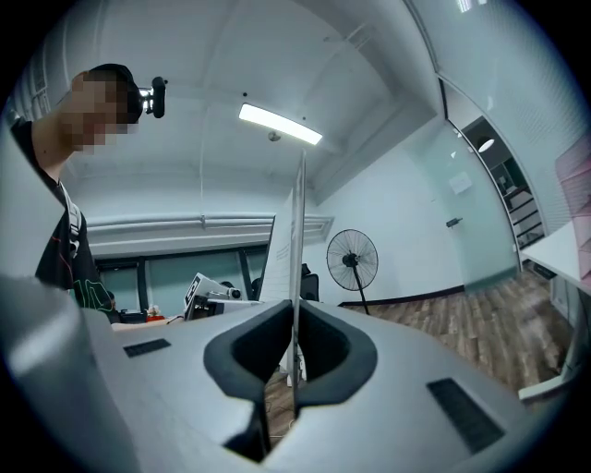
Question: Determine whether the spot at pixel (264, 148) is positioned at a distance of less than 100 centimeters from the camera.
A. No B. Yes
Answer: A.

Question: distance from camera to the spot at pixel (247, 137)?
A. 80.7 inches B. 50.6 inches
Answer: A.

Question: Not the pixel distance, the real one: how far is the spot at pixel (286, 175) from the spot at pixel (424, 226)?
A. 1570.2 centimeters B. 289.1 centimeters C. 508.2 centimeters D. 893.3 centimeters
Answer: B.

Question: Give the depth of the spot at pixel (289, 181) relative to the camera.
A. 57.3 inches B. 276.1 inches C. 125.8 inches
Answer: C.

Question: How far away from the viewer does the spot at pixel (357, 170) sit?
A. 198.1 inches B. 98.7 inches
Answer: B.

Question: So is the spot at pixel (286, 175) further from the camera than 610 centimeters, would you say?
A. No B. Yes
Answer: A.

